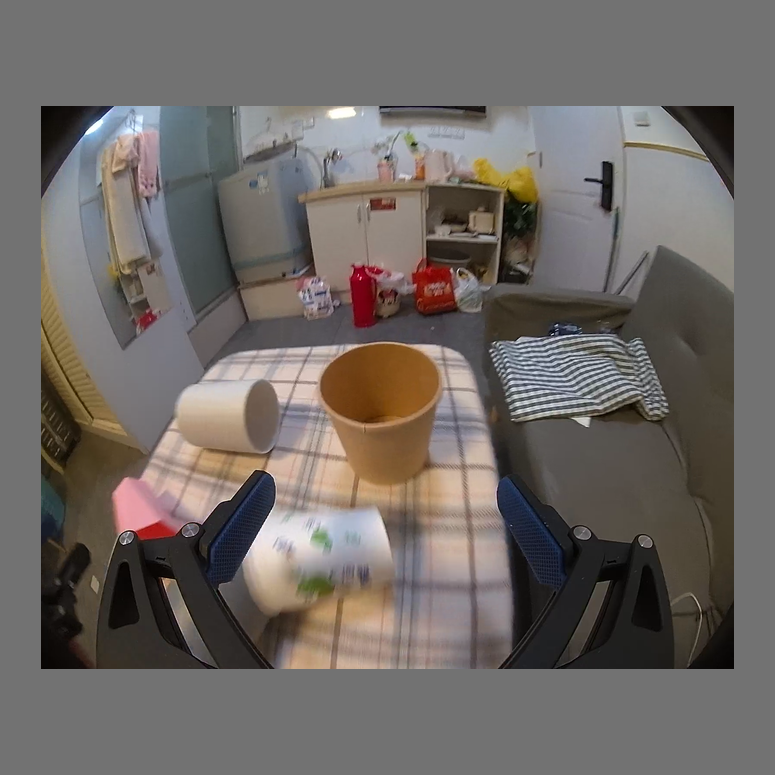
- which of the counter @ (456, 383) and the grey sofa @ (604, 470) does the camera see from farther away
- the grey sofa
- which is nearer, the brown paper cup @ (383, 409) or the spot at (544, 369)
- the brown paper cup @ (383, 409)
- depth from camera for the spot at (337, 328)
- ~148.1 cm
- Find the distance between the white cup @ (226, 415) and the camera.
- ~20.0 cm
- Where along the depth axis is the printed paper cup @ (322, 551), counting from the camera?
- ~12.3 cm
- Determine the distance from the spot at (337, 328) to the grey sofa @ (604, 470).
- ~142.1 cm
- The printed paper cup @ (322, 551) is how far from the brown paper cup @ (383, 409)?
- ~14.9 cm
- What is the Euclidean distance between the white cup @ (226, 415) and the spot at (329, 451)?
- ~10.1 cm
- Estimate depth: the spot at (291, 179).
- ~116.3 cm
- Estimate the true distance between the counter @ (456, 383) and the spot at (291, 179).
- ~173.6 cm
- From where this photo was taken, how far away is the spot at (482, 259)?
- ~157.8 cm
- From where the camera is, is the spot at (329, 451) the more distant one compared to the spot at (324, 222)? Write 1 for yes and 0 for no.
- 0
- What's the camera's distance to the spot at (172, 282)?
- ~95.4 cm
